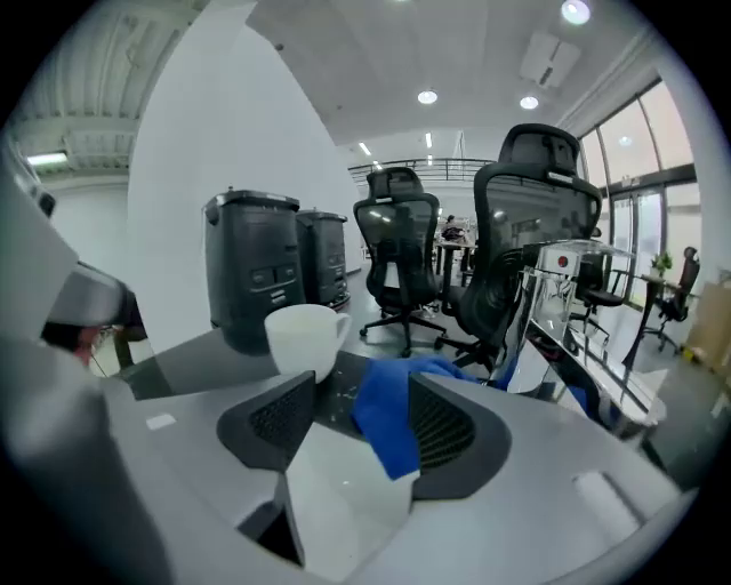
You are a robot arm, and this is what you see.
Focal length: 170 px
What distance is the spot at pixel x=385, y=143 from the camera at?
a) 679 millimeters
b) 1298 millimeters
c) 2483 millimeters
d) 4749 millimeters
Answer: d
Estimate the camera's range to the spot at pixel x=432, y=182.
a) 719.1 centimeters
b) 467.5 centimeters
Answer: b
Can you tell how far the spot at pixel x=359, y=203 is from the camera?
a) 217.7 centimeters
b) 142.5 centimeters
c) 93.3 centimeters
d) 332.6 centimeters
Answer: c
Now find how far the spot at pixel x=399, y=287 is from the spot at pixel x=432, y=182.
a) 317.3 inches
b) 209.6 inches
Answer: b
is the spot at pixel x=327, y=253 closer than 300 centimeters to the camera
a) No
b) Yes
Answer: b
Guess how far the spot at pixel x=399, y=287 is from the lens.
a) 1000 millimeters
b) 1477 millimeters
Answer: a
